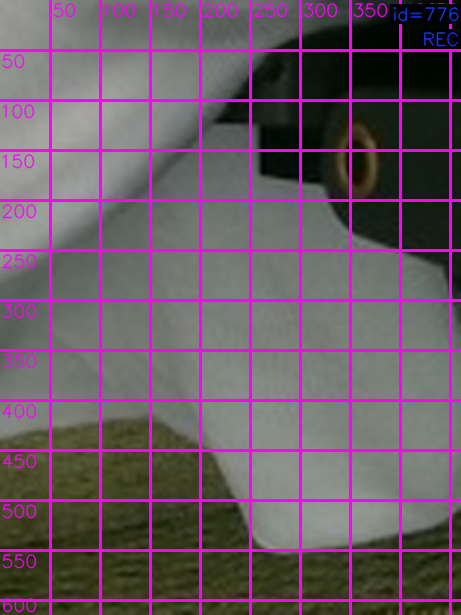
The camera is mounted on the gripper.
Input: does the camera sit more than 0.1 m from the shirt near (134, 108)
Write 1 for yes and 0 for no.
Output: 0
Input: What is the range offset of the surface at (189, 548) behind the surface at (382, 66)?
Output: 0.337 m
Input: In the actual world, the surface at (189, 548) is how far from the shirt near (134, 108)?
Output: 0.356 m
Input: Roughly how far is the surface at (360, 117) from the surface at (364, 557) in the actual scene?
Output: 0.332 m
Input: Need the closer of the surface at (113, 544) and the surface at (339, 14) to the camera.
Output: The surface at (339, 14)
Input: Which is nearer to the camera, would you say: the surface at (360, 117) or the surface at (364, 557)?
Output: The surface at (360, 117)
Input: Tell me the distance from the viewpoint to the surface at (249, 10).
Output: 0.079 m
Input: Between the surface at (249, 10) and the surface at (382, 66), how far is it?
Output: 0.014 m
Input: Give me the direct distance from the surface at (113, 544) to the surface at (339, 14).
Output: 0.389 m
